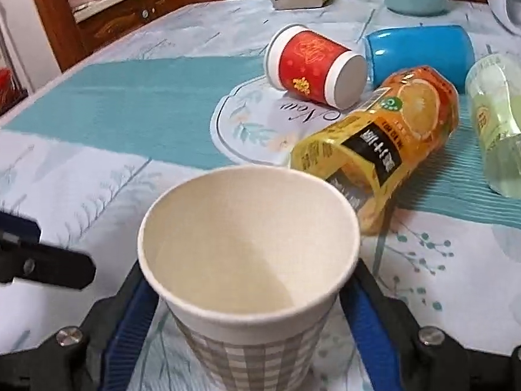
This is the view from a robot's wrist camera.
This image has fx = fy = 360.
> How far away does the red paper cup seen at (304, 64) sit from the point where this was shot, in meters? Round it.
0.31 m
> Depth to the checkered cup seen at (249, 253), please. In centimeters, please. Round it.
14 cm
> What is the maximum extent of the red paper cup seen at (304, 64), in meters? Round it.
0.10 m
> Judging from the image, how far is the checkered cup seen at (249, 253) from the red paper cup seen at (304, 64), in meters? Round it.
0.21 m
